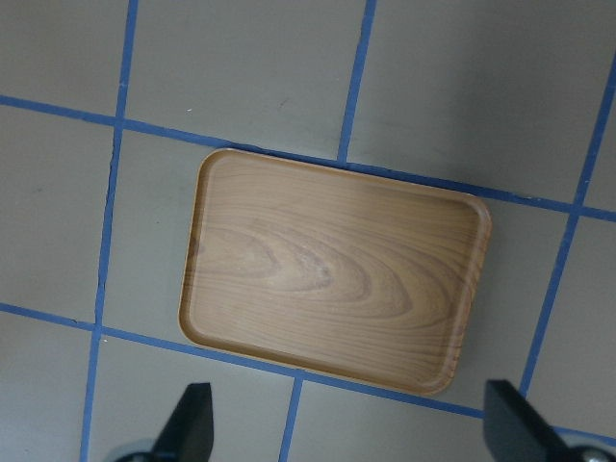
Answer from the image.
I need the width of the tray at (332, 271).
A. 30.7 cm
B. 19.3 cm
A

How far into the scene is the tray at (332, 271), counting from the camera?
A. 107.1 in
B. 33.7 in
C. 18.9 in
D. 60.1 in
C

